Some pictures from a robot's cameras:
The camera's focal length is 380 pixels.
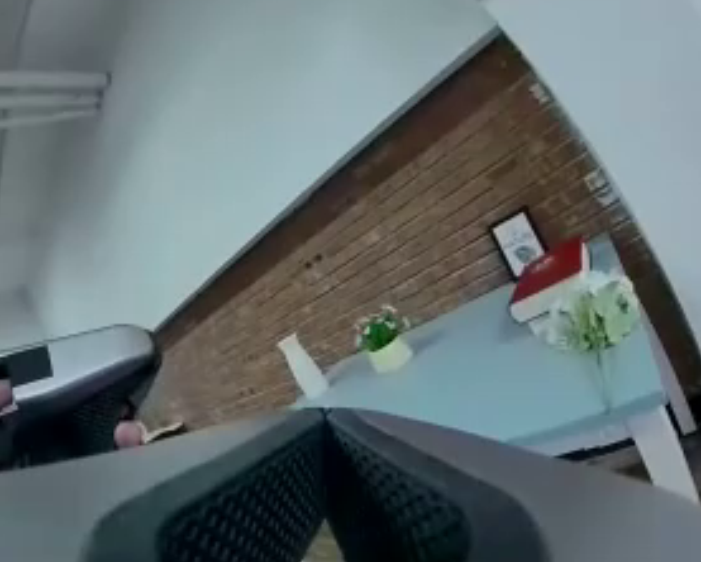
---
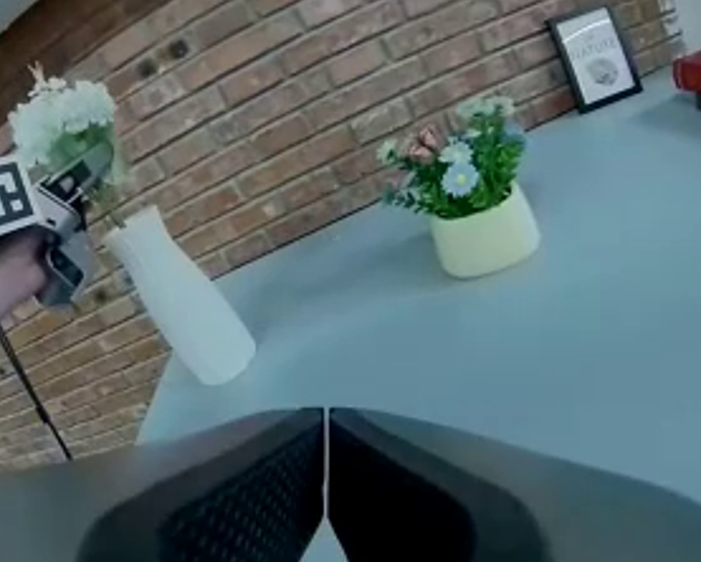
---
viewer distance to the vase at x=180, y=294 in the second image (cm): 45
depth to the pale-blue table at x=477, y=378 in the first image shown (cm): 81
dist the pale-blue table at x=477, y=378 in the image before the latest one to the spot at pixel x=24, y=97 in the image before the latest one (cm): 252
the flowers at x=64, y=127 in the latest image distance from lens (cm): 31
